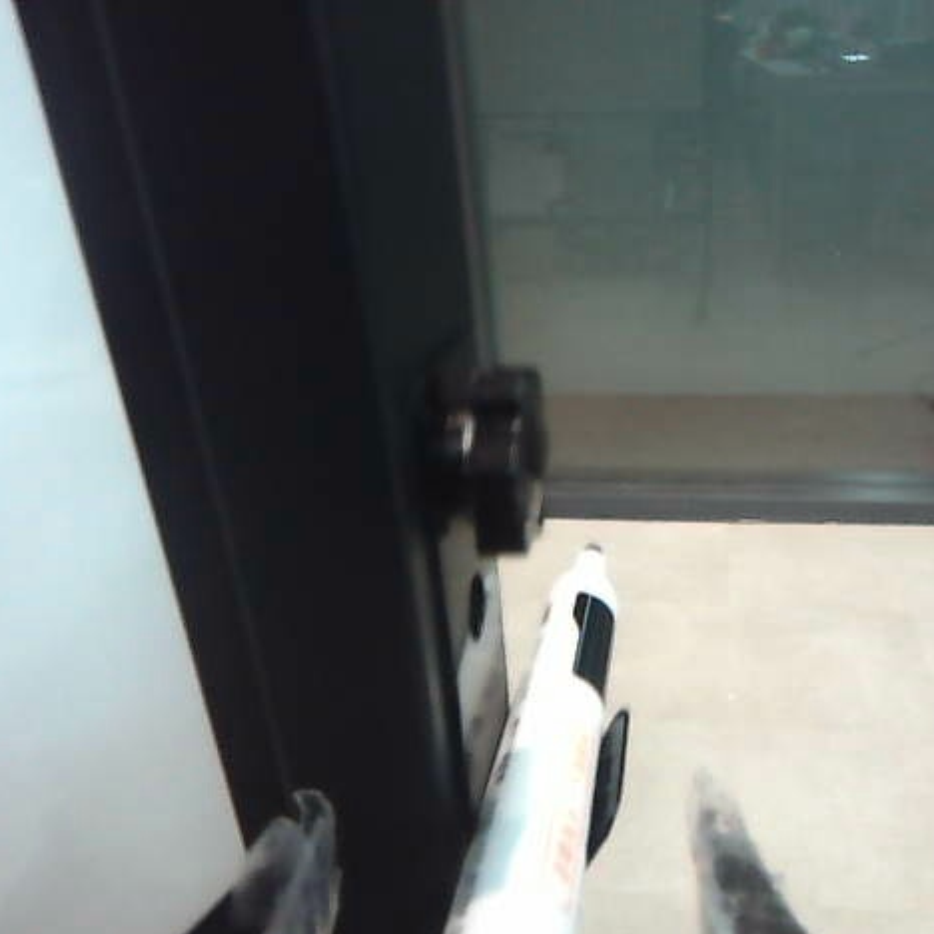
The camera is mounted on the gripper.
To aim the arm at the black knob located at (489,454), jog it 3 millimetres left and 31 millimetres up.
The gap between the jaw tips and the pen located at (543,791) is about 26 millimetres.
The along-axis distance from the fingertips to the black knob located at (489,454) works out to 25 millimetres.
